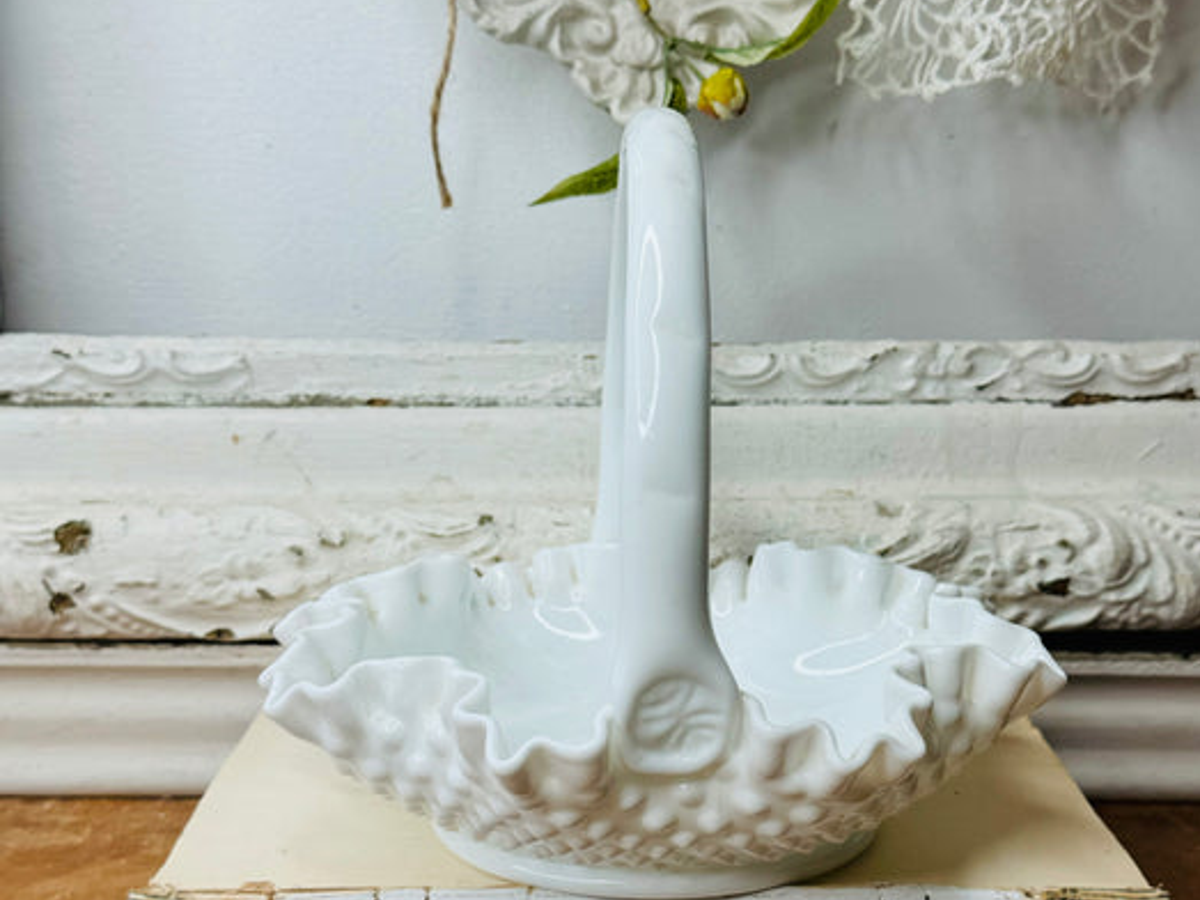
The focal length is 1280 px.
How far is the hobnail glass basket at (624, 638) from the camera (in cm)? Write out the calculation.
Endpoints: (691, 129), (266, 716)
Physical span ≈ 18.2 cm
Apparent span = sqrt((691 - 266)^2 + (716 - 129)^2) = 725 px
Depth = focal length * physical span / apparent span = 1280 * 18.2 / 725 = 32.1 cm
